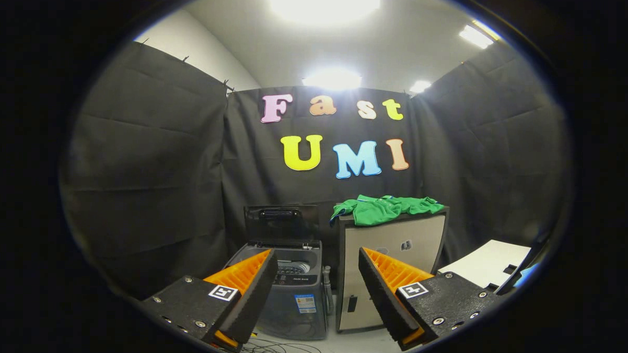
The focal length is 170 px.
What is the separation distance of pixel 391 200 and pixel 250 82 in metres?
2.595

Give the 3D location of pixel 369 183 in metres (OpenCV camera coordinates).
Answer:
(0.428, 0.057, 1.284)

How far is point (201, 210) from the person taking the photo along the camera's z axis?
877 mm

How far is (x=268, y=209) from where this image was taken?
0.758 meters

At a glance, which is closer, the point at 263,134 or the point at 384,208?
the point at 384,208

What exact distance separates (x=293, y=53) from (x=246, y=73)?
752 millimetres

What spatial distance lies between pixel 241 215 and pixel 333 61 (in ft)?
8.711

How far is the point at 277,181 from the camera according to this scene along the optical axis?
1.249 meters

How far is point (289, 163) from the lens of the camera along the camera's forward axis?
1.290m

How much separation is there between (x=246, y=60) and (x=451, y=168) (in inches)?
111.66

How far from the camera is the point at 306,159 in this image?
1.308 m

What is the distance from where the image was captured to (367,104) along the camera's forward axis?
138.4 cm

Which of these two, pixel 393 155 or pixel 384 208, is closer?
pixel 384 208

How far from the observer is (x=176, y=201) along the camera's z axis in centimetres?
70.0

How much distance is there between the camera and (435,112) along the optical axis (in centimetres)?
113.9

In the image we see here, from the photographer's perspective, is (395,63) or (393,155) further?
(395,63)

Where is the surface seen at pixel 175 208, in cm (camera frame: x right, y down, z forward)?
(-75.0, 19.1, 68.1)
